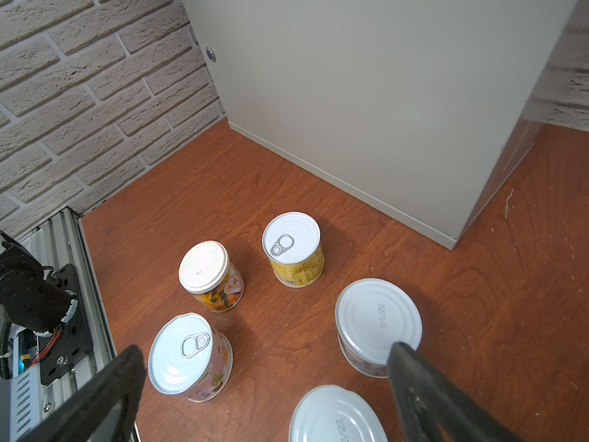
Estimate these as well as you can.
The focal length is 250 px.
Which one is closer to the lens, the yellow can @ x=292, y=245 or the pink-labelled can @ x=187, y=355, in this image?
The pink-labelled can
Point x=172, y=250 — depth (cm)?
42.2 cm
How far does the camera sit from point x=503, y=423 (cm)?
24.4 cm
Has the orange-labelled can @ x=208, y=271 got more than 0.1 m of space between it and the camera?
Yes
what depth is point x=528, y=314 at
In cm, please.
29.0 cm
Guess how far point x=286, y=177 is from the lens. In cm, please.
47.8 cm
